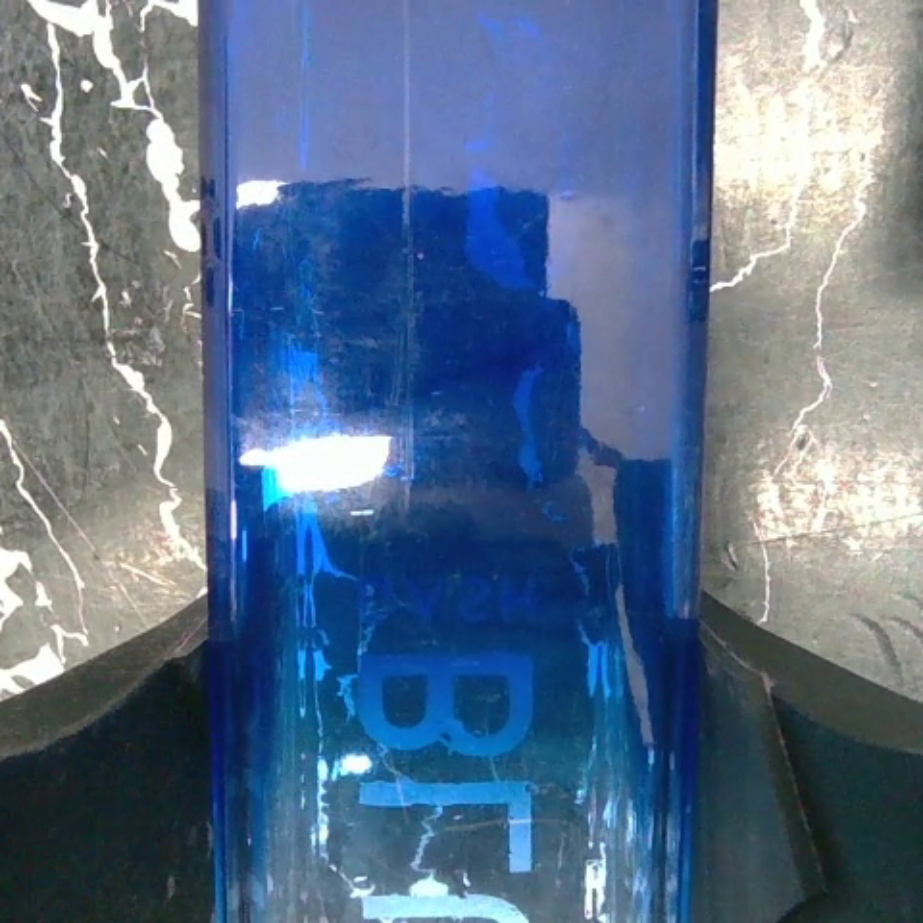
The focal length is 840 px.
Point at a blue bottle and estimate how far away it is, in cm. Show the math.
Position in the image: (458, 143)
Edges: (206, 461), (698, 461)
Size in the image = 698 − 206 = 492 px
Actual size ≈ 5.9 cm
Depth = focal length × actual size / size in the image = 840 × 5.9 / 492 = 10.1 cm
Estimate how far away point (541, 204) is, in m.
0.095
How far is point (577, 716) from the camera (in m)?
0.102
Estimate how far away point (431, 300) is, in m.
0.097
